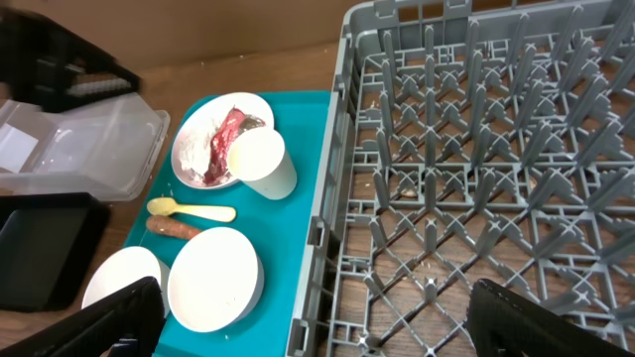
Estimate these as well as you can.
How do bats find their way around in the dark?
Many bats make high-pitched calls and listen for the echoes.

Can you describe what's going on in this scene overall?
A large grey rack with rows of prongs stands empty on a brown surface. Beside it, a few white dishes, a cup and a spoon are on a teal mat, with a clear plastic container and a black one further left. Dark gripper parts show at the bottom edges of the view.

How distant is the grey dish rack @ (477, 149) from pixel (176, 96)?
56.8 centimeters

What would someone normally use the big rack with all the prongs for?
It is normally used to hold dishes while they are washed or dried.

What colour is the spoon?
Pale yellow.

